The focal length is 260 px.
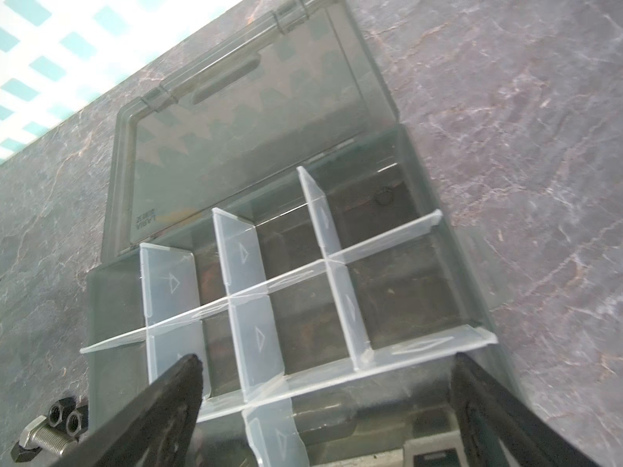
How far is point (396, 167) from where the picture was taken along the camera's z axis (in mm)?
211

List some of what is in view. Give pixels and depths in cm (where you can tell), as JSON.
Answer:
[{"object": "containers", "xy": [311, 323], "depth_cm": 21.6}, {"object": "lid lettering", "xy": [147, 220]}]

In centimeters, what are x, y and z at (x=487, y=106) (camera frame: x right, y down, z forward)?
(14.0, -9.5, 19.5)

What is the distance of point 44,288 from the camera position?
0.353 metres

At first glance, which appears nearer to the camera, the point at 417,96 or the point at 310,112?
the point at 417,96

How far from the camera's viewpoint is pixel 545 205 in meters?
0.171

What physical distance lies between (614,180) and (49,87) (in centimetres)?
65.9

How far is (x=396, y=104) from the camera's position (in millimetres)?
224

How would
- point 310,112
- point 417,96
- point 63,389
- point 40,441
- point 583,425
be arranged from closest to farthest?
point 583,425, point 417,96, point 310,112, point 40,441, point 63,389

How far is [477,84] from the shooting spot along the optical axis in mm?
201

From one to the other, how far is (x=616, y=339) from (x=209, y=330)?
294 mm

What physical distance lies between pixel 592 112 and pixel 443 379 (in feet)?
0.665

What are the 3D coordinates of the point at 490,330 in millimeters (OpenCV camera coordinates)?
(93, 47, 132)

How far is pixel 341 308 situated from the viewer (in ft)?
0.504

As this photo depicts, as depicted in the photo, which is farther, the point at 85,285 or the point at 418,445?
the point at 85,285

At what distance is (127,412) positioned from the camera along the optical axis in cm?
6.7

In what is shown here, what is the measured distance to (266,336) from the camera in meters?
0.208

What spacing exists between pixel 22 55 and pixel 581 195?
628 mm
